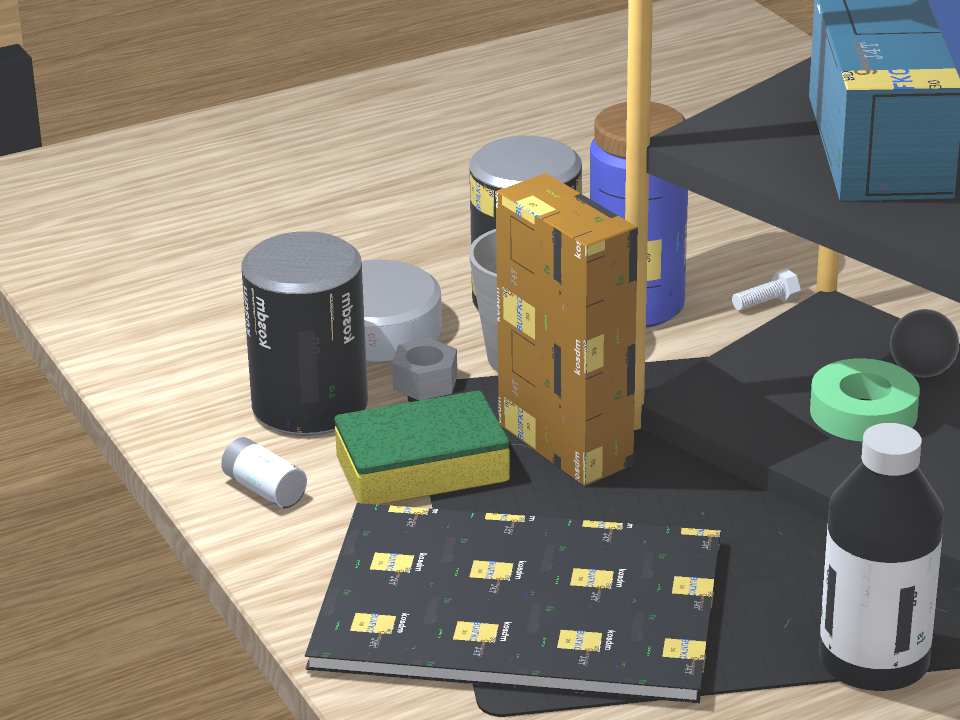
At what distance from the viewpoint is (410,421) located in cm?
154.9

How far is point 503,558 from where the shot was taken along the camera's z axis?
4.796 ft

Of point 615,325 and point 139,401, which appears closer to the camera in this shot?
point 615,325

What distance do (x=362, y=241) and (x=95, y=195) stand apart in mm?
214

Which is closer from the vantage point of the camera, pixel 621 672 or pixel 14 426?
pixel 621 672

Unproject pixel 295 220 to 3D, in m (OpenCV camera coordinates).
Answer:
(-0.133, -0.101, 1.838)

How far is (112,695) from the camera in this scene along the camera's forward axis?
243.2 cm

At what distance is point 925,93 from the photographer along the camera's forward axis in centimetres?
139.5

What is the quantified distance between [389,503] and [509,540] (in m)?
0.09

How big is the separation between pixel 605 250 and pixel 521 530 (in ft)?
0.56

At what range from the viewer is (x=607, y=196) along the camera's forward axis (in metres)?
1.65

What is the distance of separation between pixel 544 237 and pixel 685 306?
0.26 meters

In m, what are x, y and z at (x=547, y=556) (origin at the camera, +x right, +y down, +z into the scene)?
(0.039, 0.113, 1.463)

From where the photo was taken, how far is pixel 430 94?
6.604 feet

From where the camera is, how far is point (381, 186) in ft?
6.17

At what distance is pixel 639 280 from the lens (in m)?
1.54

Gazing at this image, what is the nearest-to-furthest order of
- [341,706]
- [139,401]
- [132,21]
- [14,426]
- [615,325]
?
[341,706] < [615,325] < [139,401] < [14,426] < [132,21]
